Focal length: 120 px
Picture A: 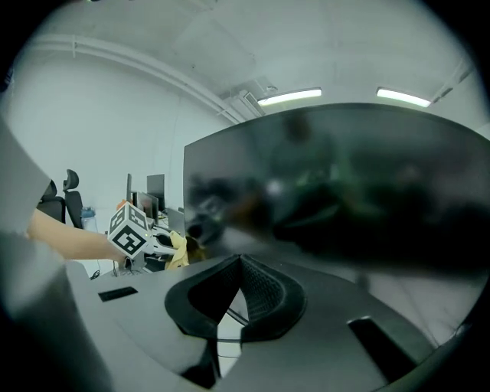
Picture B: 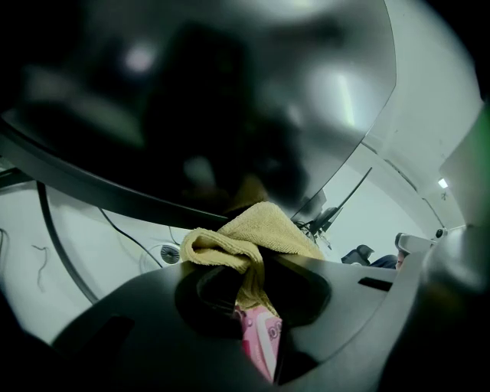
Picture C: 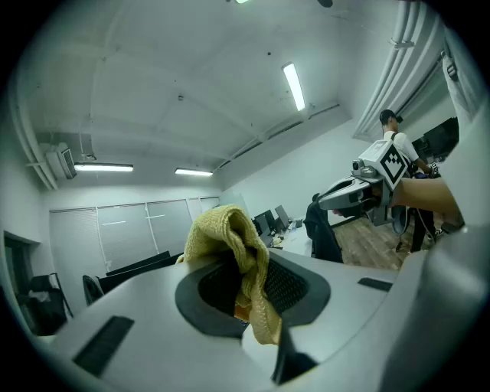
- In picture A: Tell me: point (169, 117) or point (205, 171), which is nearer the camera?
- point (205, 171)
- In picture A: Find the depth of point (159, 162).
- 1.62 metres
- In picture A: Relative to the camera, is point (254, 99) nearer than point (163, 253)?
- no
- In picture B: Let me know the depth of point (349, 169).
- 2.43 metres
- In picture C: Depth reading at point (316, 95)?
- 2.17 metres
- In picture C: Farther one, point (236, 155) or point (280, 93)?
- point (236, 155)
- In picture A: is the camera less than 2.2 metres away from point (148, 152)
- yes
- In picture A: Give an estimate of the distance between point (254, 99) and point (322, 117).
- 2.90 metres
